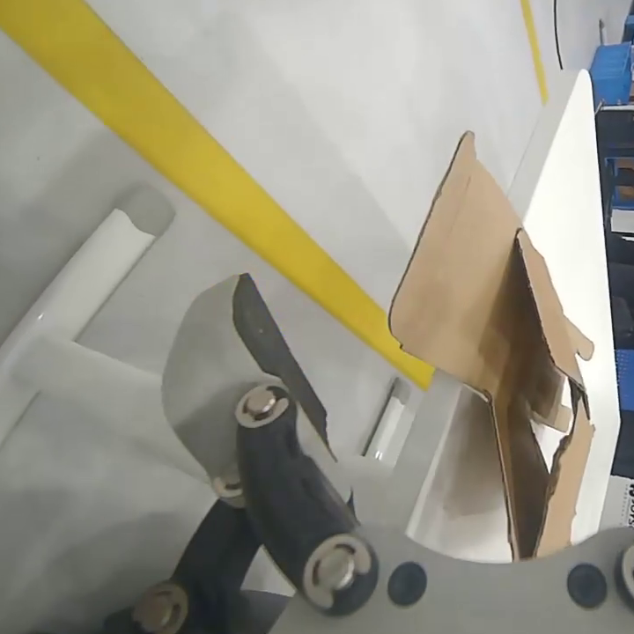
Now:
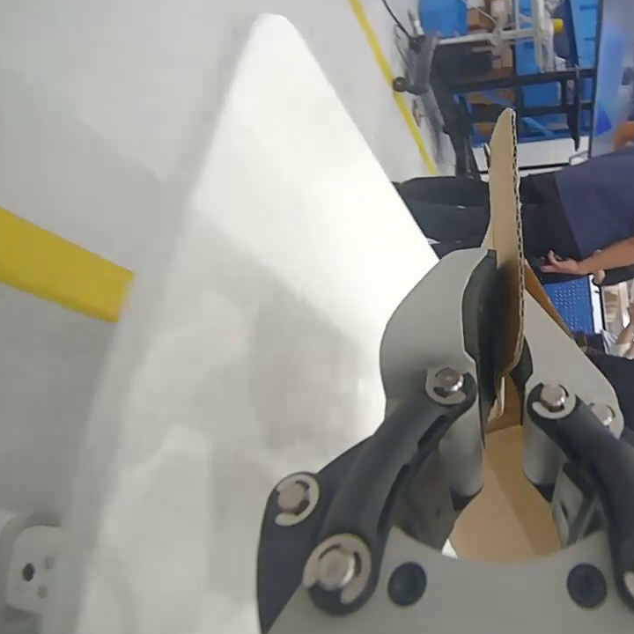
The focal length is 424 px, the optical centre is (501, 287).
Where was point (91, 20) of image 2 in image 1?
[349, 53]
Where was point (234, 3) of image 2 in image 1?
[449, 55]
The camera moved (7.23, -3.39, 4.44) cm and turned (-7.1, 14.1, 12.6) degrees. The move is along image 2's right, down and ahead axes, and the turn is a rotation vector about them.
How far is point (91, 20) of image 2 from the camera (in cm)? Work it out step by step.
In image 1: (349, 53)
Lens distortion: too large to triangulate
Depth by eye ≈ 65.9 cm
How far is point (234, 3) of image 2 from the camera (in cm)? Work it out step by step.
In image 1: (449, 55)
Lens distortion: too large to triangulate
Depth by eye ≈ 101.3 cm
